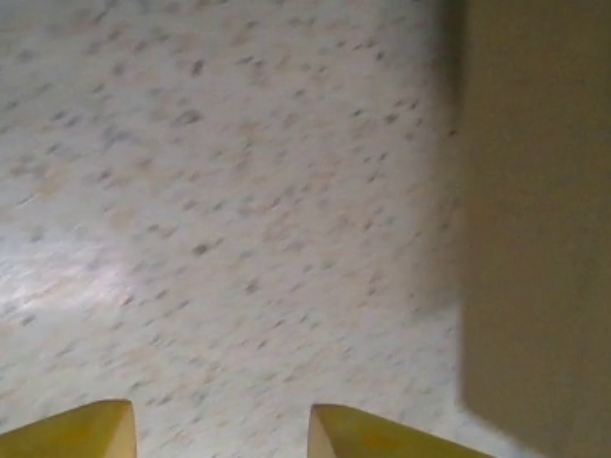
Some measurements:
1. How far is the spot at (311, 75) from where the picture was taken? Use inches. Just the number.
6.8
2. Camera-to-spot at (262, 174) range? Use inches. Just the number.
6.9
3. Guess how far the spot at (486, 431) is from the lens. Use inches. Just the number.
13.1
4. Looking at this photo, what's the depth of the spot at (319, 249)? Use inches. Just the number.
8.0
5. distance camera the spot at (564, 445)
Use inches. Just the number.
7.8
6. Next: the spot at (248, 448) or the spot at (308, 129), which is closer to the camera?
spot at (308, 129)
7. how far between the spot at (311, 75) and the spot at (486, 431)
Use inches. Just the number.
9.0
